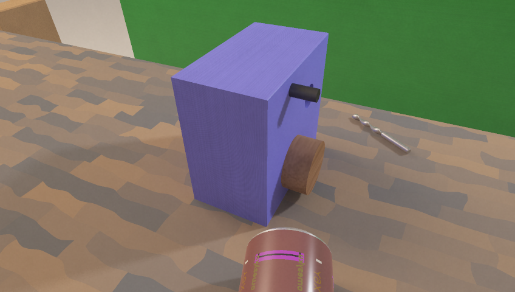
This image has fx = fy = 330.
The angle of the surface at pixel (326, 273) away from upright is 37 degrees.
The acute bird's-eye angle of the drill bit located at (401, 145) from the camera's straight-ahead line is 30 degrees.
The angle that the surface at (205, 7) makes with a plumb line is 0 degrees.
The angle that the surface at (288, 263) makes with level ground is 1 degree.
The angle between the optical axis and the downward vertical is 52 degrees.
